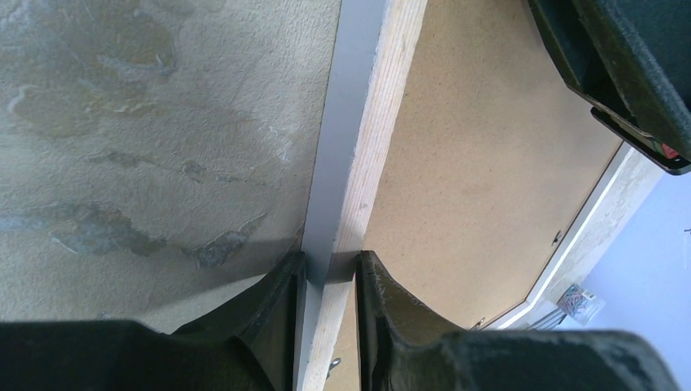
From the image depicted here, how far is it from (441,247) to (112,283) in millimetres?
175

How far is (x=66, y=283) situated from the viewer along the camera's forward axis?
0.098m

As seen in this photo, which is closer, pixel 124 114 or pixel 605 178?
pixel 124 114

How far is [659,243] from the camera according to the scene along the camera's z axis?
0.648 meters

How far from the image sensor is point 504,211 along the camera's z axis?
0.254 meters

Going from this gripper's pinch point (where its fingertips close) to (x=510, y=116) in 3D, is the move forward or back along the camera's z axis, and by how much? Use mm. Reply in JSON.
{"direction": "forward", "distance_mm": 44}

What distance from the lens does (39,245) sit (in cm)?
9.0

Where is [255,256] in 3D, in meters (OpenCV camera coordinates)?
(-0.037, 0.022, 0.136)

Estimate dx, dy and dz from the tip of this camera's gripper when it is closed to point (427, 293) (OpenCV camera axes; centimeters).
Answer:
(6.2, 4.2, 9.8)

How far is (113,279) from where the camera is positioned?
106 millimetres

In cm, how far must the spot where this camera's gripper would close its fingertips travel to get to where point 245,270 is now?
3.5

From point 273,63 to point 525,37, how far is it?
0.127 meters

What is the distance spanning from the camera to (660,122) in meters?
0.093

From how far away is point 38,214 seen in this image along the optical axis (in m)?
0.086

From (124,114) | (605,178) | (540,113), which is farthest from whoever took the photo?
(605,178)

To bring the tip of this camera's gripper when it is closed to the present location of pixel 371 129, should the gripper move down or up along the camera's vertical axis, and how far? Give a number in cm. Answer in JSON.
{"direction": "up", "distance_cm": 4.8}

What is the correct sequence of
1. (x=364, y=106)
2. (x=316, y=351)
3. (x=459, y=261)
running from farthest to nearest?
(x=459, y=261), (x=316, y=351), (x=364, y=106)

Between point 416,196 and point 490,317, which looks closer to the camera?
point 416,196

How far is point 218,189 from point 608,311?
2.838ft

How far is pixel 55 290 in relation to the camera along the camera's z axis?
0.320 ft

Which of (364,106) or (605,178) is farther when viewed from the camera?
(605,178)

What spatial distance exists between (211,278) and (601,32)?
0.142 m

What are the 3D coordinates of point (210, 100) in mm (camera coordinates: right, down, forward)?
(-39, -27, 96)

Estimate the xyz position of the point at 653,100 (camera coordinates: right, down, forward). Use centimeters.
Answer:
(7.9, -2.6, 9.0)

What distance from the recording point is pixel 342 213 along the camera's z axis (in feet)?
0.412

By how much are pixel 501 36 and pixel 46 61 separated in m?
0.158
